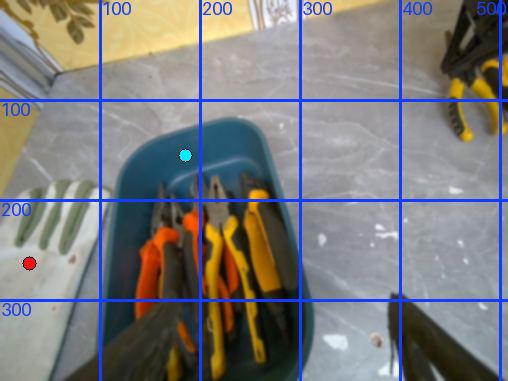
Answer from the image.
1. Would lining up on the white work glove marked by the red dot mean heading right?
no
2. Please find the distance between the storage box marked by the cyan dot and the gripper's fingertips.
about 0.229 meters
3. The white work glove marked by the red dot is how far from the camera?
about 0.253 meters
